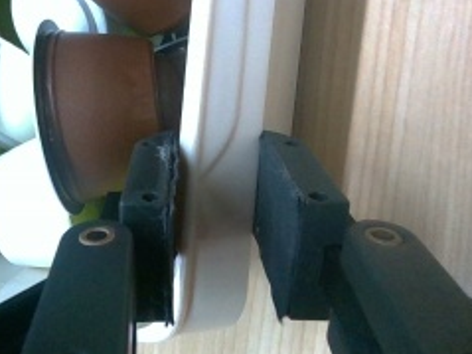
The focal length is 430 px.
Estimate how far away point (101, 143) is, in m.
0.09
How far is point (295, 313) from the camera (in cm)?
7.7
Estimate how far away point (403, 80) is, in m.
0.12
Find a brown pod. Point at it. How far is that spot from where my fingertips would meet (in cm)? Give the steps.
Where the fingertips would meet: at (212, 183), depth ≈ 11.4 cm
Brown pod: at (97, 107), depth ≈ 9.1 cm
Forward = object depth - fingertip depth = 9.1 - 11.4 = -2.3 cm
Right of the fingertips ≈ -2.6 cm
Down from the fingertips ≈ -1.7 cm
Distance = √(forward² + right² + down²) = √((-2.3)² + (-2.6)² + (-1.7)²) = 3.9 cm
